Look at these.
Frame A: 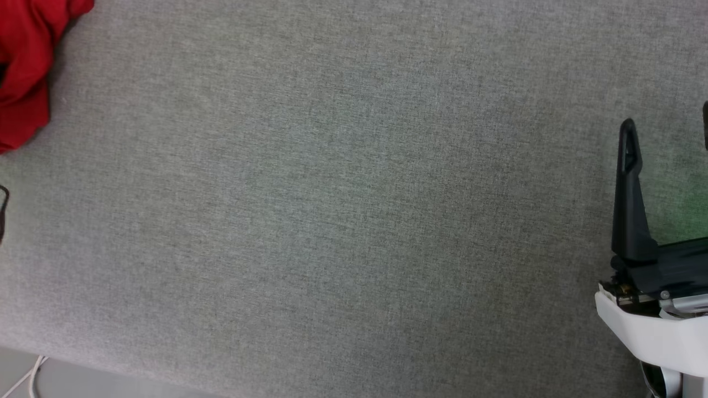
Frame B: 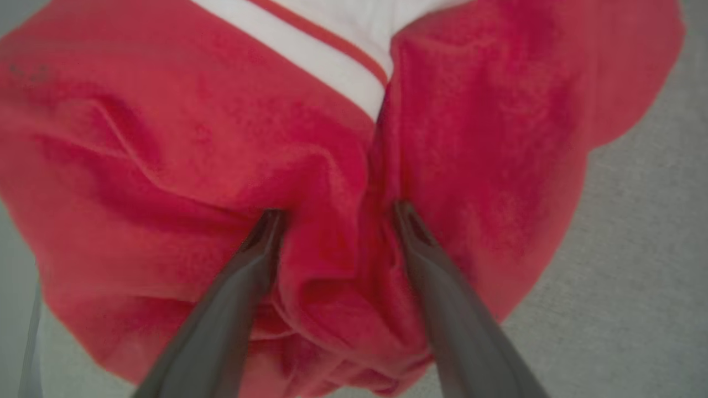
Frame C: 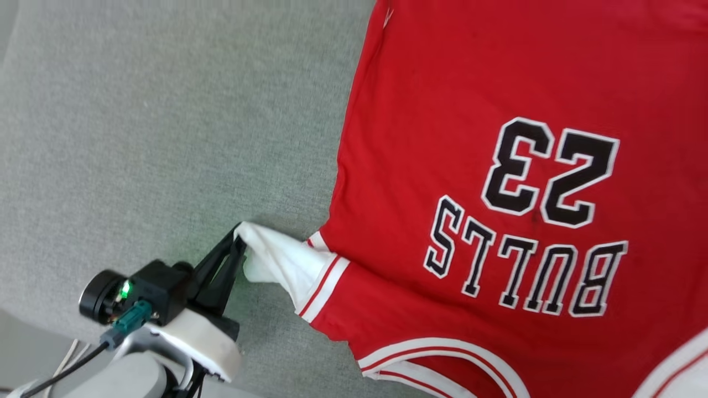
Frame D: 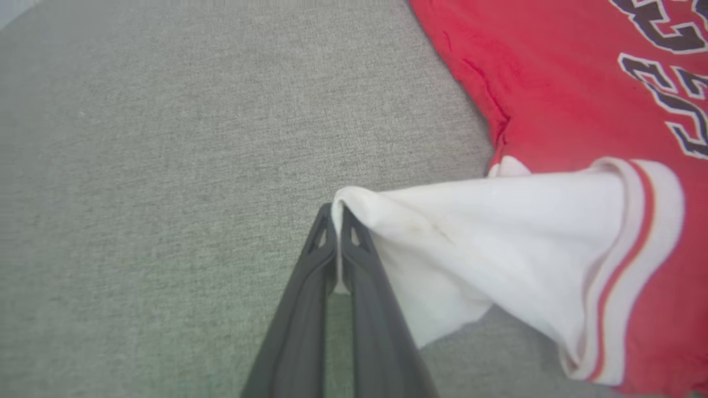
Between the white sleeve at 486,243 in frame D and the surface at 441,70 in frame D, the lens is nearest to the white sleeve at 486,243 in frame D.
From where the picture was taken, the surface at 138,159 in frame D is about 5.4 inches away.
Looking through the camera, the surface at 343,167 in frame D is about 5.0 inches away.
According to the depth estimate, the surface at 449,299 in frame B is 2.6 inches from the camera.
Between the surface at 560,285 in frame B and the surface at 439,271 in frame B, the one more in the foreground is the surface at 439,271 in frame B.
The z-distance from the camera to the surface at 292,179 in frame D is 5.0 inches.
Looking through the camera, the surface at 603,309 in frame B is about 4.6 inches away.
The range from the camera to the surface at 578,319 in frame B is 4.6 inches.
